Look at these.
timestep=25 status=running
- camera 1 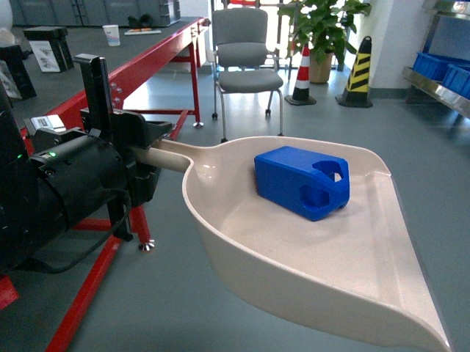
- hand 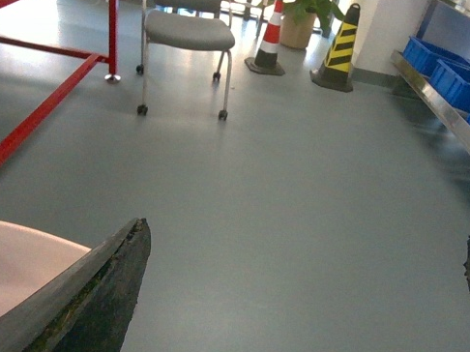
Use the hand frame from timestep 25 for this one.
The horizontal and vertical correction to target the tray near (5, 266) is 0.181m left and 0.120m down.
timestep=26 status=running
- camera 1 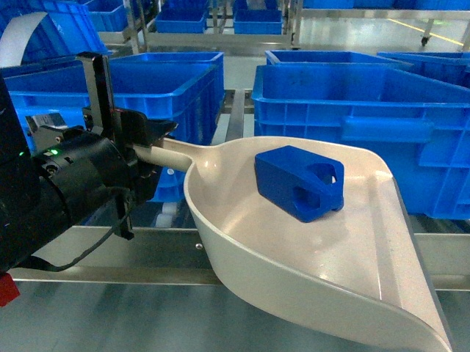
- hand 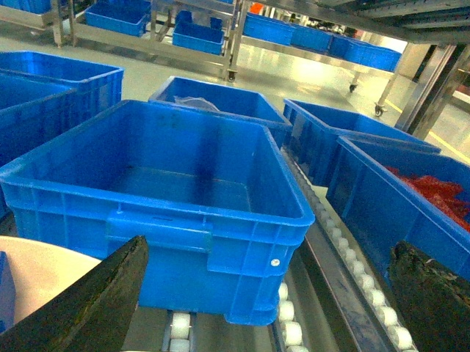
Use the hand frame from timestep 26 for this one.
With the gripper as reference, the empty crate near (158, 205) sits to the left.
